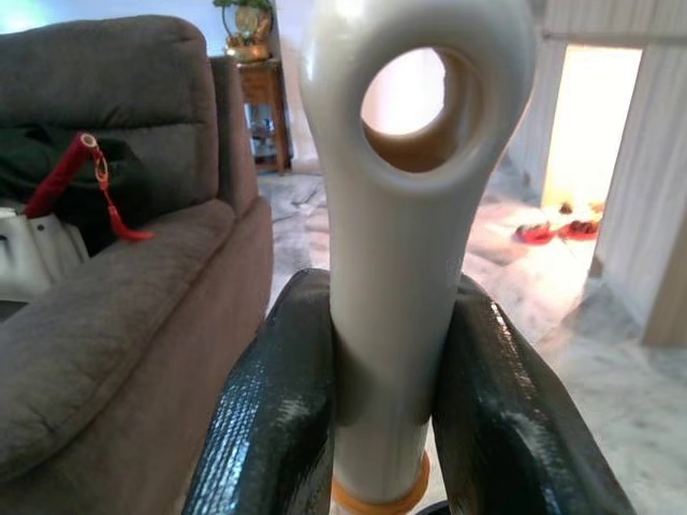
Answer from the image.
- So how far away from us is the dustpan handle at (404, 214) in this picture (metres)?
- 0.059 meters
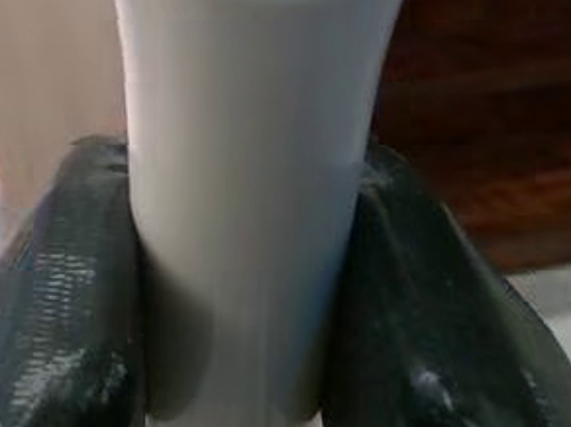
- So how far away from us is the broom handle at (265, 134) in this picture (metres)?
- 0.062 meters
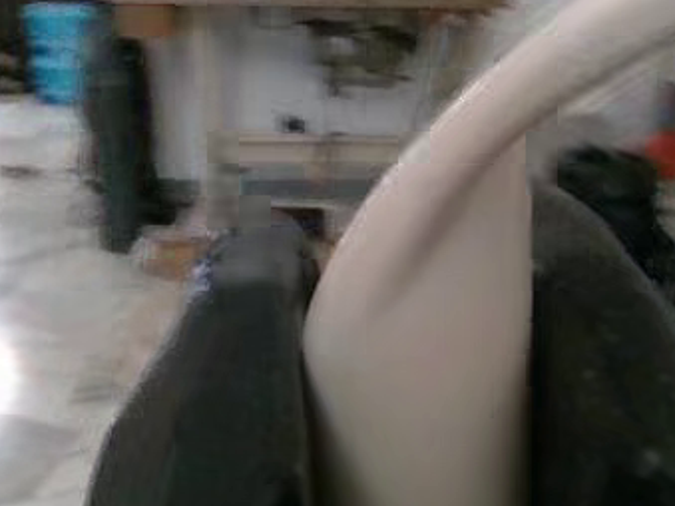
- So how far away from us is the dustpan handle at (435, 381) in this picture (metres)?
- 0.065 meters
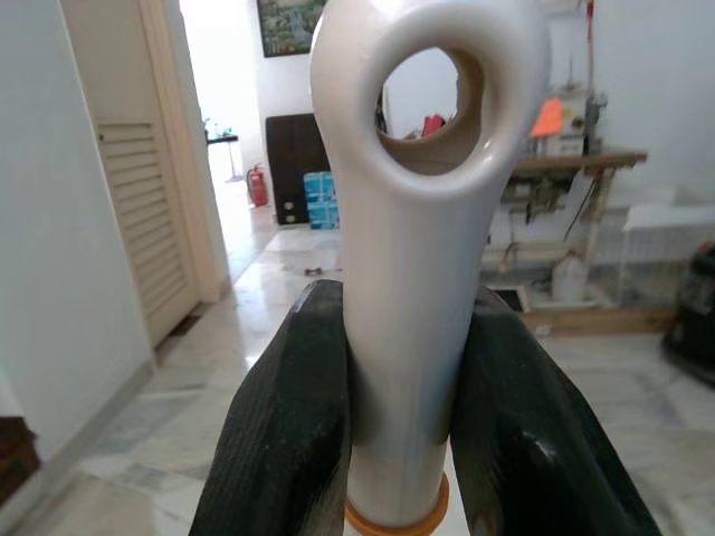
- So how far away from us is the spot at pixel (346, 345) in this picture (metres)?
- 0.071 meters
